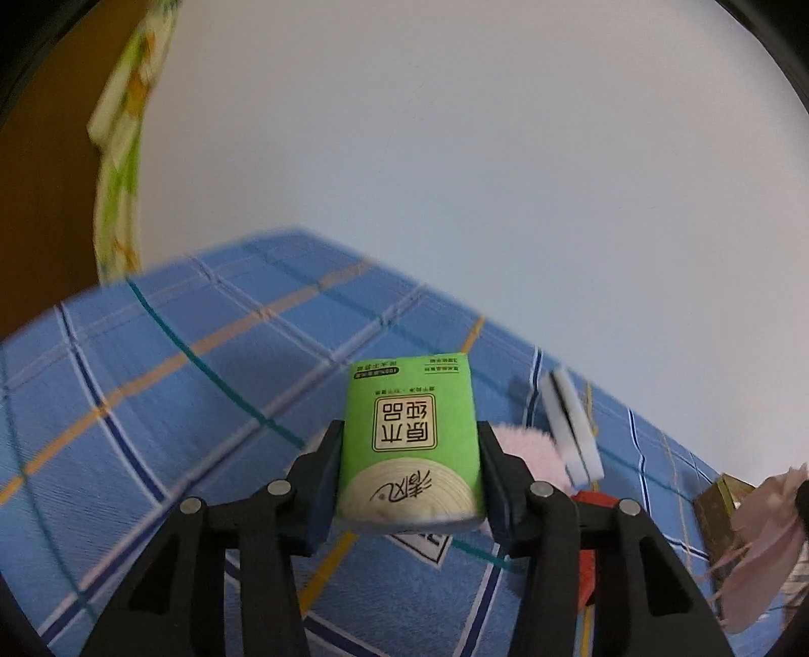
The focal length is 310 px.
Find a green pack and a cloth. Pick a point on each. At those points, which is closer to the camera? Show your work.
Green pack: pixel (411, 457), depth: about 9.2 cm
Cloth: pixel (189, 377), depth: about 15.9 cm
Comparison: 9.2 < 15.9
Closer to the camera: green pack
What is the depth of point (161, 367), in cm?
15.3
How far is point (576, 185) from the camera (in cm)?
25.9
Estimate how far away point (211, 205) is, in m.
0.458
